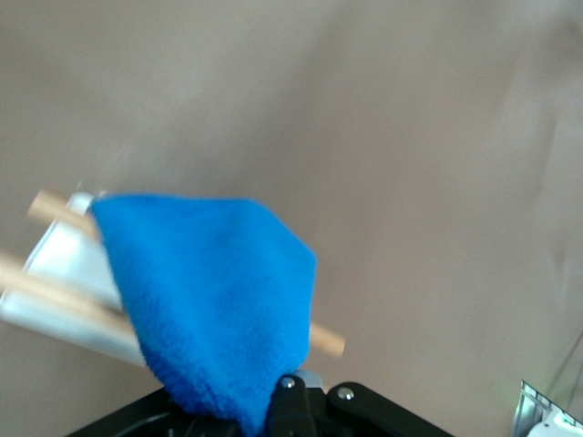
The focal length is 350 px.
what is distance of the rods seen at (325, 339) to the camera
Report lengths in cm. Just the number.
28.4
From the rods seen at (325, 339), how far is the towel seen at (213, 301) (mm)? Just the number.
161
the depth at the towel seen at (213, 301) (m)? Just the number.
0.147
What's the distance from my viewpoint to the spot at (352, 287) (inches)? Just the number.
16.9
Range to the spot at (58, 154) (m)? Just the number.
0.304
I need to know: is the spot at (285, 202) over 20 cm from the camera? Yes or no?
yes
